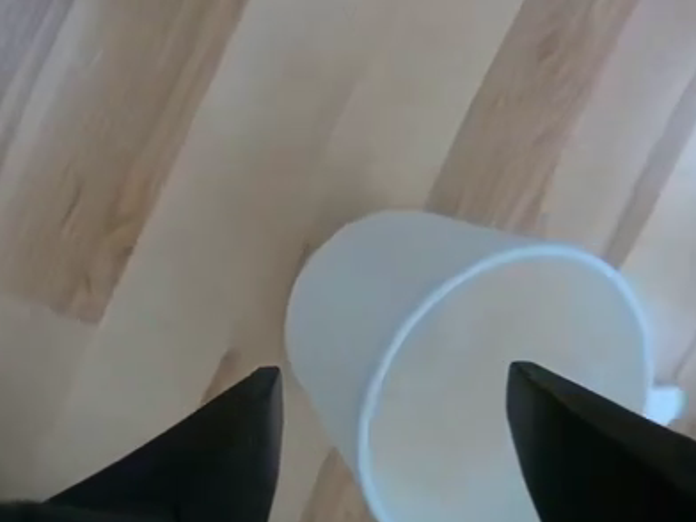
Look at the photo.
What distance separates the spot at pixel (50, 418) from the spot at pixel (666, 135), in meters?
Looks like 0.282 meters.
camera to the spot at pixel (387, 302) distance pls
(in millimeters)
It's 150 millimeters away.
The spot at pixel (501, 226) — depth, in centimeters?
Somewhere near 24.5 centimeters.
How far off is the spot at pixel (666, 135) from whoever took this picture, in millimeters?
Close to 266 millimeters.
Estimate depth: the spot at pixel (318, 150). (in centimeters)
Somewhere near 21.0 centimeters.
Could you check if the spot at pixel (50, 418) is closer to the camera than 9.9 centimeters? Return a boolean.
false
